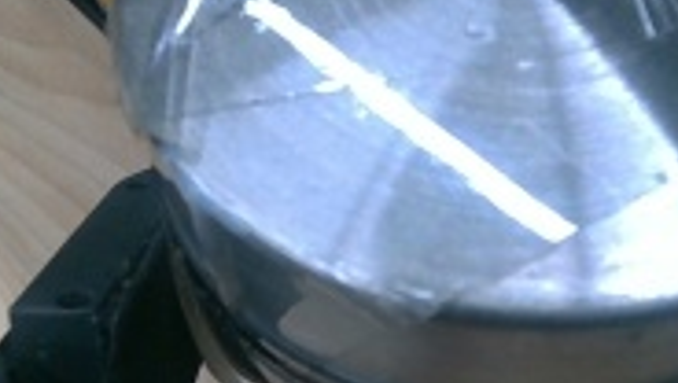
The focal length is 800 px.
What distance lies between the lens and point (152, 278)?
0.083 meters

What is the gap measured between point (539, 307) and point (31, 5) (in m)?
0.370

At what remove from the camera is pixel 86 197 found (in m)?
0.317

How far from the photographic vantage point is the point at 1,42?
0.363m

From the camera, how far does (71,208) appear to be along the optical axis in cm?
31.4

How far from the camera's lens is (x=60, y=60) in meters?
0.356

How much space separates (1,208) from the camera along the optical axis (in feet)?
1.032

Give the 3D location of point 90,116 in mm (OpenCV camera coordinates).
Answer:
(-104, -32, 339)

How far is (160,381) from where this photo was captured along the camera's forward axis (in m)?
0.085

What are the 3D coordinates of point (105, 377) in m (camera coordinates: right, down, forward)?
(-0.021, 0.017, 0.073)

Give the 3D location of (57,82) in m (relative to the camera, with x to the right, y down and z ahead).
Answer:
(-0.121, -0.047, 0.349)

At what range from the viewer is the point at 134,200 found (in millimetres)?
93

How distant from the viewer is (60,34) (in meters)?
0.364
